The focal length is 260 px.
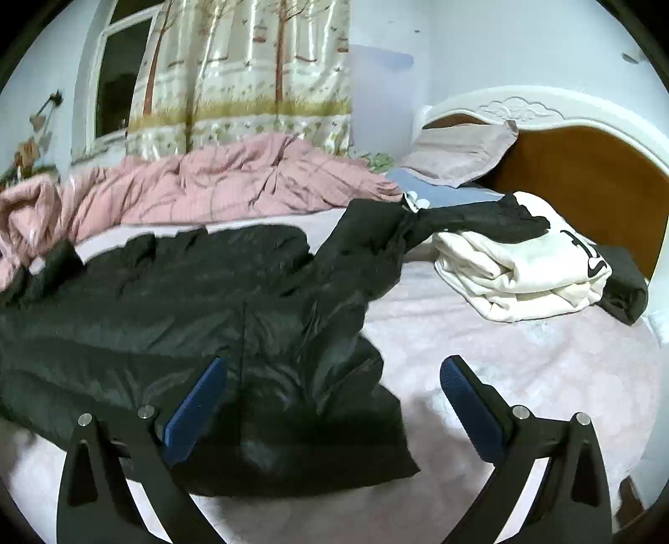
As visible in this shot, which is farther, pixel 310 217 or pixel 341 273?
pixel 310 217

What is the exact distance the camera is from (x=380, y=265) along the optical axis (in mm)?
306

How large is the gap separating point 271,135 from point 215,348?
85.2cm

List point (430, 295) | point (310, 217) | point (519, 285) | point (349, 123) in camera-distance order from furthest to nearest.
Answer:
point (349, 123) → point (310, 217) → point (430, 295) → point (519, 285)

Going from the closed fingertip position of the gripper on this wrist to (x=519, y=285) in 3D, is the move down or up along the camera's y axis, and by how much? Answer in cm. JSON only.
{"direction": "up", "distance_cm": 3.3}

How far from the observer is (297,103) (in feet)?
3.43

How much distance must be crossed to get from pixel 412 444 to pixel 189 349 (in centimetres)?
16.6

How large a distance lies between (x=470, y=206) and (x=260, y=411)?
1.310 feet

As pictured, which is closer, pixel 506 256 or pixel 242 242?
pixel 506 256

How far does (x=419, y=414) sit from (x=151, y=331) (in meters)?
0.21

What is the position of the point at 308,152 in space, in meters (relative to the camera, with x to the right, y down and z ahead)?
(-0.091, -0.468, 0.840)

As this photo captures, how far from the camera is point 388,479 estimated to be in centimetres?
10.6

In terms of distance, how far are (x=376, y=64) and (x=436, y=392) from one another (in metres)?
1.60

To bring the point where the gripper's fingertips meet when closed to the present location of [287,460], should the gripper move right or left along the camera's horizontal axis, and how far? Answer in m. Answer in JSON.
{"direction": "left", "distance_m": 0.025}

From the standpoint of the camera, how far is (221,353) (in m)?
0.16

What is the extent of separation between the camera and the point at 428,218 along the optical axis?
376 mm

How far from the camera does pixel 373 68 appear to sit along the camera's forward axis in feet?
3.50

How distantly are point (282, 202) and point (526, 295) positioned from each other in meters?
0.54

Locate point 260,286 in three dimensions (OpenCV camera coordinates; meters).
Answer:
(-0.087, 0.005, 0.297)

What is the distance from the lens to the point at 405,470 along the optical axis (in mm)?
110

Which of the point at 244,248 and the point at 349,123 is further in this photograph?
the point at 349,123

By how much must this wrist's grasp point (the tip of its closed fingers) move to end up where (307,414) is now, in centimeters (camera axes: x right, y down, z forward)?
(-1.6, 4.1, 0.6)

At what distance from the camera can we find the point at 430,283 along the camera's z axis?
0.35 metres

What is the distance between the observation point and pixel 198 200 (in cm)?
56.0

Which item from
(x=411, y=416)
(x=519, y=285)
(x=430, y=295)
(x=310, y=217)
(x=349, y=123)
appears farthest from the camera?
(x=349, y=123)

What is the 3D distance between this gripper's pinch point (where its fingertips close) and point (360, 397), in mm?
34

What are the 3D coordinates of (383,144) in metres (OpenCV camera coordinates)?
(0.291, -0.796, 1.323)
